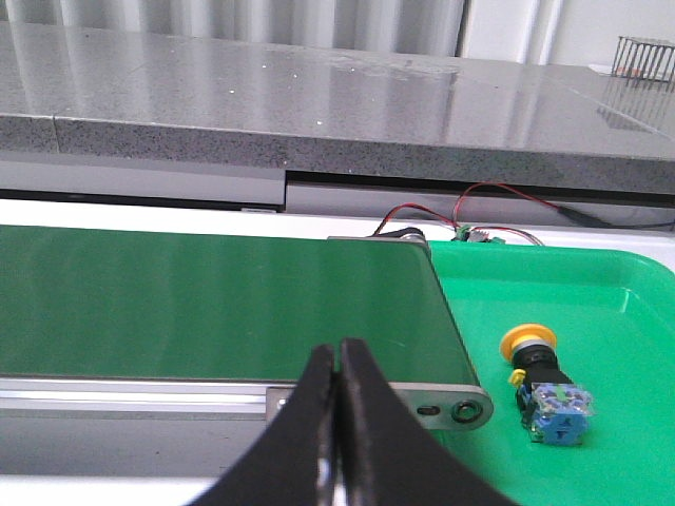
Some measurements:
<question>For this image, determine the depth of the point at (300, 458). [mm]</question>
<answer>The point at (300, 458) sits about 71 millimeters away.</answer>
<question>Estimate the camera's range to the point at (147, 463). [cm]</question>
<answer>28.6 centimeters from the camera.</answer>
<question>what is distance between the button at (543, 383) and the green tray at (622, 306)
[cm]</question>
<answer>Roughly 18.6 centimeters in a straight line.</answer>
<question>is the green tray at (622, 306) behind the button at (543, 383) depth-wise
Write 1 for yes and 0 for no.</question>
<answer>1</answer>
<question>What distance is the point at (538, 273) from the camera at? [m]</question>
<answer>The camera is 0.475 meters from the point at (538, 273).</answer>
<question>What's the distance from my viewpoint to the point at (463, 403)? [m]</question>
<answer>It's 0.262 meters away.</answer>
